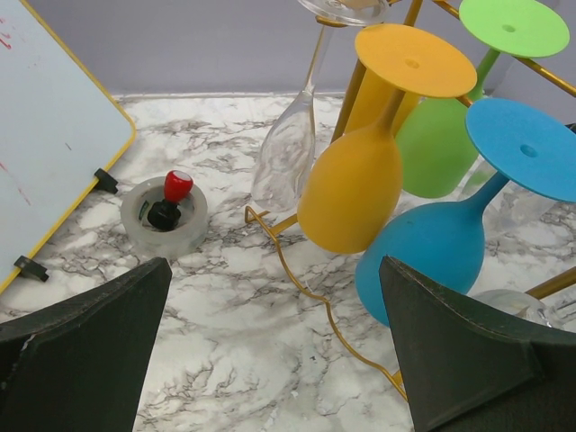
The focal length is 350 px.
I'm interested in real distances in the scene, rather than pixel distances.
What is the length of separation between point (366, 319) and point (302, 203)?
0.233 m

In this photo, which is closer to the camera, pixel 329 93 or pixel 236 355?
pixel 236 355

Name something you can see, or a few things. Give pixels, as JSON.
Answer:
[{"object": "pale grey ring", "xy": [135, 219]}]

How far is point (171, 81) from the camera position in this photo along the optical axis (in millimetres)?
641

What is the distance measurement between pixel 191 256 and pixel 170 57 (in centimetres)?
35.8

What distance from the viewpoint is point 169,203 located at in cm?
47.1

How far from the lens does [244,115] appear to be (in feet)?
2.139

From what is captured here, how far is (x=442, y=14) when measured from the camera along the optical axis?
0.659 metres

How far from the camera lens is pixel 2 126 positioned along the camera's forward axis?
402 millimetres

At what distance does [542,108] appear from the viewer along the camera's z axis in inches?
30.03

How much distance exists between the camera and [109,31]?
0.542m

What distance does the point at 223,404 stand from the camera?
388mm

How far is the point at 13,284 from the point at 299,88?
580 millimetres

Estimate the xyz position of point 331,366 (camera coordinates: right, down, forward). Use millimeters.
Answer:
(50, 179, 429)

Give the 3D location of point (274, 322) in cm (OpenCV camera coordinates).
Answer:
(-2.2, 13.0, 44.8)

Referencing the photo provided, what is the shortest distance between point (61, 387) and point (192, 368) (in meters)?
0.355

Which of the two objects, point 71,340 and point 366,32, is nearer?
point 71,340

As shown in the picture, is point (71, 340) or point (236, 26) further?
point (236, 26)
